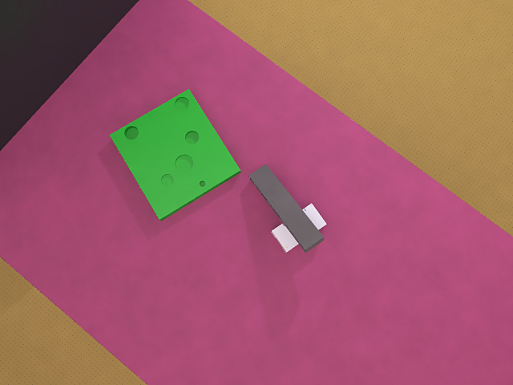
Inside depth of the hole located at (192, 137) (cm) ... 0.8
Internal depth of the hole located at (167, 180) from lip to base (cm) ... 0.4
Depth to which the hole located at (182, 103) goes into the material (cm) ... 0.6
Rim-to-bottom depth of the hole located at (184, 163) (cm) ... 0.5
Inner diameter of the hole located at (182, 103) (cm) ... 3.0
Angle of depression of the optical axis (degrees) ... 80
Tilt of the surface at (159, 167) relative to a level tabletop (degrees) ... 0
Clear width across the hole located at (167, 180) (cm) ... 2.6
